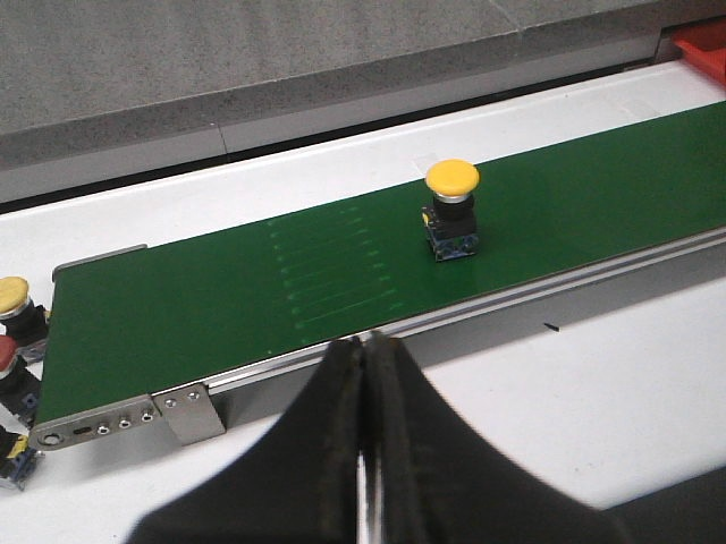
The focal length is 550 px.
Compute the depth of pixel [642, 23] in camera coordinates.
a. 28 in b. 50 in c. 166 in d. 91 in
a
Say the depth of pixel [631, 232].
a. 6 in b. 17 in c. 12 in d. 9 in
b
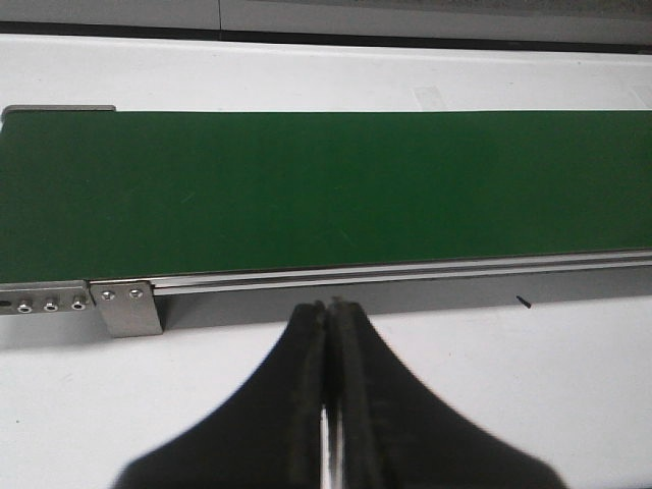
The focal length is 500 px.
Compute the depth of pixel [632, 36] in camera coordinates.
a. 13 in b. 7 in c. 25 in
c
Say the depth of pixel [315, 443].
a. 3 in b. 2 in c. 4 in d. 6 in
a
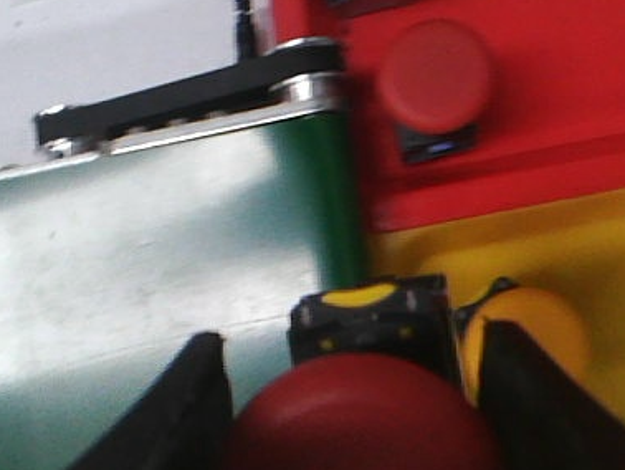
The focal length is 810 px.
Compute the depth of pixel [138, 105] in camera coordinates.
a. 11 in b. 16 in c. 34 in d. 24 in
a
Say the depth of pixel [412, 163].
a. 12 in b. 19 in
a
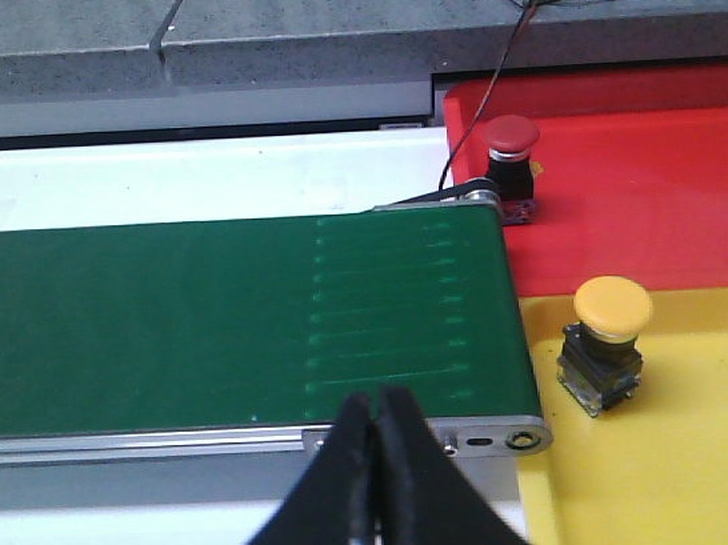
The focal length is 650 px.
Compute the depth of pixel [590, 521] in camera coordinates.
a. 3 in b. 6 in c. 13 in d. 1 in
c
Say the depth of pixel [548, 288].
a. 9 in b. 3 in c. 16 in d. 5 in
c
